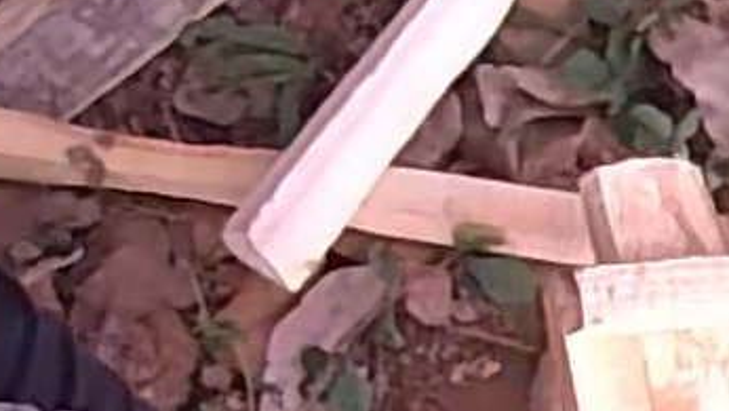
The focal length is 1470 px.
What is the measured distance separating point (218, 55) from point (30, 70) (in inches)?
4.55

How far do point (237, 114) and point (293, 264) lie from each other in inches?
4.93

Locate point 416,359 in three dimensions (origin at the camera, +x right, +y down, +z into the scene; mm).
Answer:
(29, 88, 856)

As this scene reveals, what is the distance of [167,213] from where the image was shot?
2.780ft

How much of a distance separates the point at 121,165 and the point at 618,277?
367 mm

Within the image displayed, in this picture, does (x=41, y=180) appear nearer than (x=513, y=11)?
Yes

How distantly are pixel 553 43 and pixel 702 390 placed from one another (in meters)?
0.40

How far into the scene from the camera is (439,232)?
86.0 cm

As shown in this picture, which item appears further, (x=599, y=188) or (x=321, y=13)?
(x=321, y=13)

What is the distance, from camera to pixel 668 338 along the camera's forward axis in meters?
0.57

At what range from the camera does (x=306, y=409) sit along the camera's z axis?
0.83 metres

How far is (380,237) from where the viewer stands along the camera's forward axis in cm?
86.3

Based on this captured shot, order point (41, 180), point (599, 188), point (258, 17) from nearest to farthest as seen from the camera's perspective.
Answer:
point (599, 188) < point (41, 180) < point (258, 17)

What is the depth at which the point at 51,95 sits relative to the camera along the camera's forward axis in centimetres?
87.4

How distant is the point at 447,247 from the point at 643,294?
31.9cm

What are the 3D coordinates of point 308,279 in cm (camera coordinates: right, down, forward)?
(-3.1, 4.1, 82.2)

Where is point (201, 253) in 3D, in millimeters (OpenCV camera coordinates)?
(-94, 28, 845)

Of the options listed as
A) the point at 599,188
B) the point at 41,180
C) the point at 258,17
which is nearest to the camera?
the point at 599,188

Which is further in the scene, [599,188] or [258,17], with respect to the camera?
[258,17]

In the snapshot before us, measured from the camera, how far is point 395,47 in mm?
886

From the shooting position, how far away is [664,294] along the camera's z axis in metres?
0.56

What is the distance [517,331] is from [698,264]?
1.003ft

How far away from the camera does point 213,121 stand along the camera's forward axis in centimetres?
89.2
